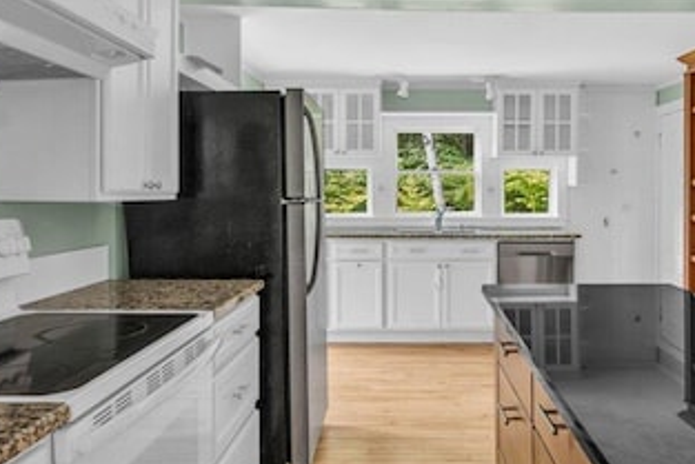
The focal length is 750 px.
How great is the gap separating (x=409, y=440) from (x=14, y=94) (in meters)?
2.49

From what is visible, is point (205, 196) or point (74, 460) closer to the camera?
point (74, 460)

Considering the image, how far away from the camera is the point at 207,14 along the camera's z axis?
160 inches

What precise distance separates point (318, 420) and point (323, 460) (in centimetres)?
22

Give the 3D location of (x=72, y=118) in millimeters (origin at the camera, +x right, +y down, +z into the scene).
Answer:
(-842, -349, 2347)

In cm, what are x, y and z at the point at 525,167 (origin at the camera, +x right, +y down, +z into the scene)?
(168, -61, 693)

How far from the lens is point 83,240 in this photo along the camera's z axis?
2.96 metres

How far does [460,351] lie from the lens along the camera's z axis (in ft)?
19.5

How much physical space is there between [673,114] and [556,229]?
4.82 ft

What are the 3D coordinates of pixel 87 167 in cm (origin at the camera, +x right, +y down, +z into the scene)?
(-79, -20, 234)

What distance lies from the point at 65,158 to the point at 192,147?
101 centimetres

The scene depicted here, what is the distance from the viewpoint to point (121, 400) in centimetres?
160

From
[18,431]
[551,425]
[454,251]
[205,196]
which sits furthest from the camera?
[454,251]

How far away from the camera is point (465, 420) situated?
4150mm

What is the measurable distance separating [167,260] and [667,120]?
515 centimetres

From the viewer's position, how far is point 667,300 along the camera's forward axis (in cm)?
241

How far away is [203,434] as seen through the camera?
7.43ft

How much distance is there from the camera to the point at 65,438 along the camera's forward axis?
137cm

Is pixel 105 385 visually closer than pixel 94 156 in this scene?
Yes

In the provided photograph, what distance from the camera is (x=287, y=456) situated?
11.2 ft

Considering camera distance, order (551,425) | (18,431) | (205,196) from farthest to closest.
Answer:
(205,196), (551,425), (18,431)

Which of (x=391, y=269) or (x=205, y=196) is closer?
(x=205, y=196)

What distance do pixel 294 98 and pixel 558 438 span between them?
2.26 meters
